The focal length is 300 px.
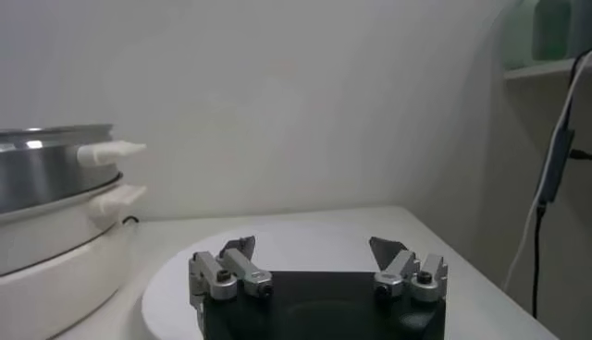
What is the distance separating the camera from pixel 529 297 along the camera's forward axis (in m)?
0.73

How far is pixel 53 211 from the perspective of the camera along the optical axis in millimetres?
305

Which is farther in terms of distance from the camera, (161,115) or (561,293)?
(561,293)

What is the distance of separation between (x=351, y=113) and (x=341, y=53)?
12.3 cm

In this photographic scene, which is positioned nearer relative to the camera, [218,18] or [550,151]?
[550,151]

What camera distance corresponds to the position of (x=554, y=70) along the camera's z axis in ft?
1.72

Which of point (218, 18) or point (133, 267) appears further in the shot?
point (218, 18)

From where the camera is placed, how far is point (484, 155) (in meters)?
0.68

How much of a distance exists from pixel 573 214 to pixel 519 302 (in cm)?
24.5

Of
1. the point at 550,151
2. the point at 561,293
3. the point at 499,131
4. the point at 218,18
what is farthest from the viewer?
the point at 561,293

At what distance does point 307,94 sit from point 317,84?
2.9 cm

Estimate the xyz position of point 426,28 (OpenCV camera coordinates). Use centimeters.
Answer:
(25.9, -29.1, 61.1)

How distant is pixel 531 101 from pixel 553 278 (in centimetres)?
44.2

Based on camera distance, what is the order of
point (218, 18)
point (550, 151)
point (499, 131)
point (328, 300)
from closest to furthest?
point (328, 300)
point (550, 151)
point (218, 18)
point (499, 131)

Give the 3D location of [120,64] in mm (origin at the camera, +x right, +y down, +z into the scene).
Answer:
(-371, -222, 623)

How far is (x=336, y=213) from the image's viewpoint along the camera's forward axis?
66.1cm

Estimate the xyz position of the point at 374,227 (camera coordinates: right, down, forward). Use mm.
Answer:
(142, 107, 575)

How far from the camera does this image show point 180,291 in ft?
1.22

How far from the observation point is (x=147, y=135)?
646 mm

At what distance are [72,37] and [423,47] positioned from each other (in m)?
0.72

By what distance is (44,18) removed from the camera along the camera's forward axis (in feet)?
1.98

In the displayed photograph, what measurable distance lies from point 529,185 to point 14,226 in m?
0.90

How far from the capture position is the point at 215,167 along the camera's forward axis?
660mm
